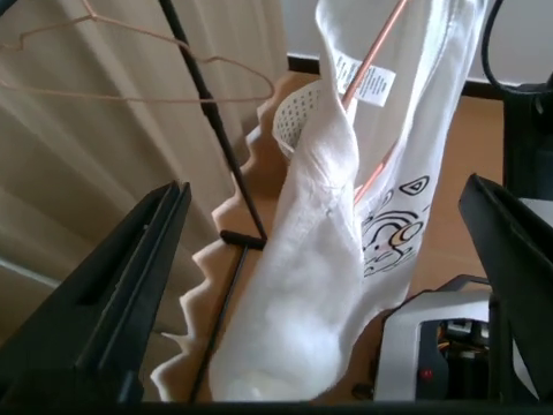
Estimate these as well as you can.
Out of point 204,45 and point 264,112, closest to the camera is point 204,45.
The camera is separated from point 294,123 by 152 cm.
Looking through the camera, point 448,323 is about 110 cm away.
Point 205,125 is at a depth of 121 cm.
